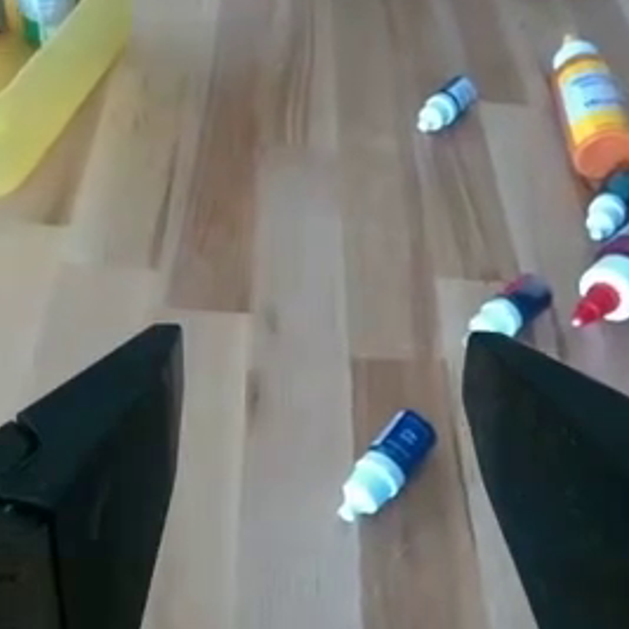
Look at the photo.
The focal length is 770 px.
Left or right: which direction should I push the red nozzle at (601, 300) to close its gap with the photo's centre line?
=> left
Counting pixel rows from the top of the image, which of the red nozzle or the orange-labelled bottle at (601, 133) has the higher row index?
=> the red nozzle
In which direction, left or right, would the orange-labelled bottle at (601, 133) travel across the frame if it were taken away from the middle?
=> right
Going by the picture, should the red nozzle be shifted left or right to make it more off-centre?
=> right
